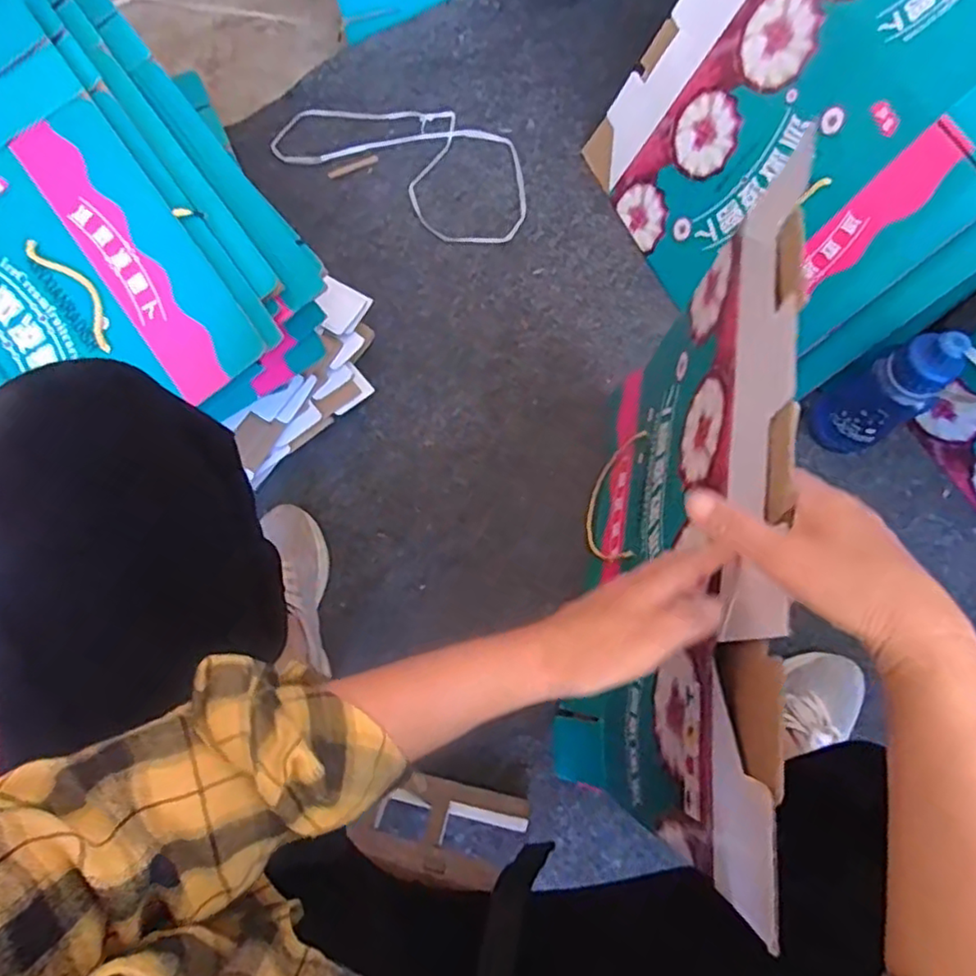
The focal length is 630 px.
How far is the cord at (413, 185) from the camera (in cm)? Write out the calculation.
Opposite edges: (295, 114), (521, 227)
Actual size ~ 37.7 cm
Size in pixels = sqrt((521 - 295)**2 + (227 - 114)**2) = 253 px
Distance = focal length * actual size / size in pixels = 630 * 37.7 / 253 = 93.9 cm
